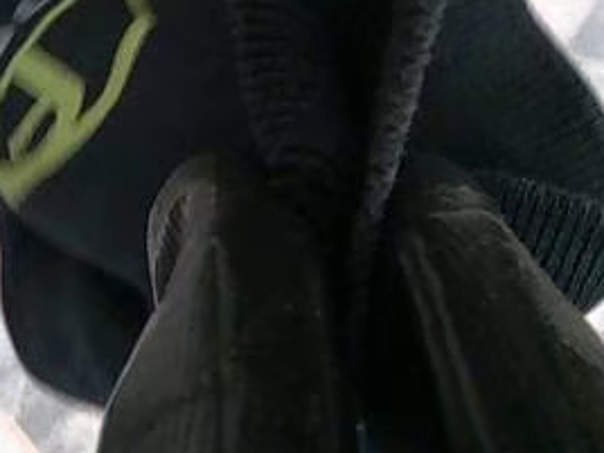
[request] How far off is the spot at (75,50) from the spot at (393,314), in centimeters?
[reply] About 10.2 centimeters, straight-line.
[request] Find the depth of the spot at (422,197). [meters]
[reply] I'd say 0.078 meters.
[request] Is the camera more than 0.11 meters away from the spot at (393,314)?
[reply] no
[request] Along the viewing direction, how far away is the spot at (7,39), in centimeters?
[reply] I'd estimate 18.2 centimeters.
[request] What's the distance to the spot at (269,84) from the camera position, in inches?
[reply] Estimated at 3.3 inches.
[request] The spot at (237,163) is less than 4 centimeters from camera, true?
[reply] no
